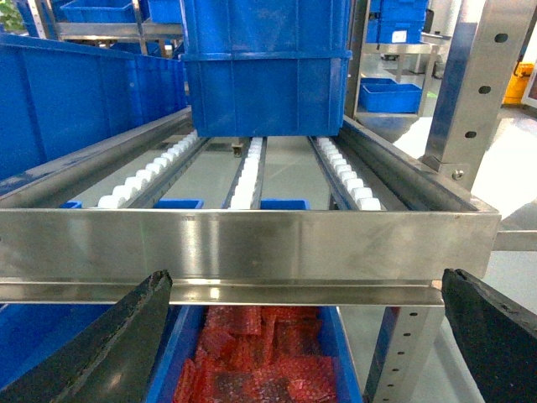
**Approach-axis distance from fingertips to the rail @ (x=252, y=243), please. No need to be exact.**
About 16 centimeters.

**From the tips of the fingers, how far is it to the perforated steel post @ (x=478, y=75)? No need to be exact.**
About 35 centimeters.

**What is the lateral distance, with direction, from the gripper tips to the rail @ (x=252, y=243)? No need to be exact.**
Left 3 centimeters.

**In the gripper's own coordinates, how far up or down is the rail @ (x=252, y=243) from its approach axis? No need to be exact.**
Down 10 centimeters.

